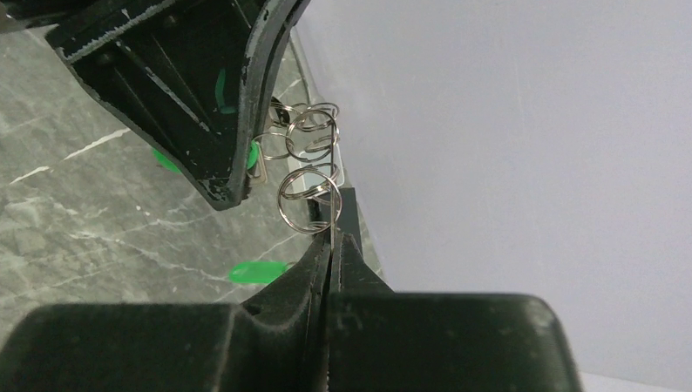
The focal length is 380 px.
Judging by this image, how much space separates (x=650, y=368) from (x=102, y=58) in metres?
0.809

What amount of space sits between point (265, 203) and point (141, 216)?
0.544 ft

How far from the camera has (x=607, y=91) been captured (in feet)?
1.417

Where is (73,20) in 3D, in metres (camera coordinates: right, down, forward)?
(-0.083, -0.053, 0.114)

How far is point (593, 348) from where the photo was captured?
2.075ft

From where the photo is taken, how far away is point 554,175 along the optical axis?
513mm

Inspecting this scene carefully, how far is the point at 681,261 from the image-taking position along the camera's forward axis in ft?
1.605

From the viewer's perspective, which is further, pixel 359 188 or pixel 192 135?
pixel 359 188

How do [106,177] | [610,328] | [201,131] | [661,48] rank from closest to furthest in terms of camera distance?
[201,131] → [106,177] → [661,48] → [610,328]

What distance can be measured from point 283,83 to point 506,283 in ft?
1.619

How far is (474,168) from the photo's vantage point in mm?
564

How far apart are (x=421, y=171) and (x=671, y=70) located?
0.327 meters

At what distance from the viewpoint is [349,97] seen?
0.600 metres

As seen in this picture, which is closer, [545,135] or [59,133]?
[59,133]

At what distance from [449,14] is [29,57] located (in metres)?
0.436

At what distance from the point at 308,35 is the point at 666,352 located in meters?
0.734

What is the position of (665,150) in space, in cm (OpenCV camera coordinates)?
(37.6, -5.4, 43.4)

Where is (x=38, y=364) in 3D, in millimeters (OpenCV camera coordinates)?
(-25, 14, 31)

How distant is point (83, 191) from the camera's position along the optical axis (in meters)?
0.330

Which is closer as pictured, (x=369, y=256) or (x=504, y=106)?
(x=504, y=106)

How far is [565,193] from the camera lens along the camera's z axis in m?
0.519

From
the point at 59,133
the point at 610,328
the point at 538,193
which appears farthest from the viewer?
the point at 610,328

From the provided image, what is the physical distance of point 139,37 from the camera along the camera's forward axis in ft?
0.405
